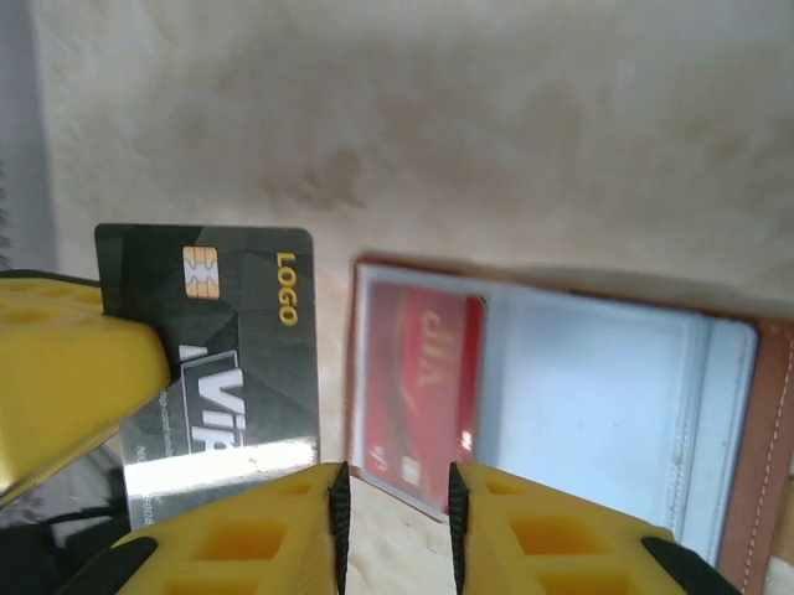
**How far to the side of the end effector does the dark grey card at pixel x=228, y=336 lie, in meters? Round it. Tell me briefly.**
Something like 0.04 m left.

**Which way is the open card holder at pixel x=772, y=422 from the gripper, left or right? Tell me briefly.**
My answer: right.

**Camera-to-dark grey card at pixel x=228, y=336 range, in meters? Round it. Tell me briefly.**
That's 0.11 m.

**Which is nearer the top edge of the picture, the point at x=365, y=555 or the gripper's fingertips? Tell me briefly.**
The gripper's fingertips are nearer the top of the picture than the point at x=365, y=555.

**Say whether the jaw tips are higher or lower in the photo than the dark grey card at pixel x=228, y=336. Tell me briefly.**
The jaw tips are lower in the photo.

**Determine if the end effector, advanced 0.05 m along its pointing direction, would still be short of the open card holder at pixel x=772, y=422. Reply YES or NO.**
NO

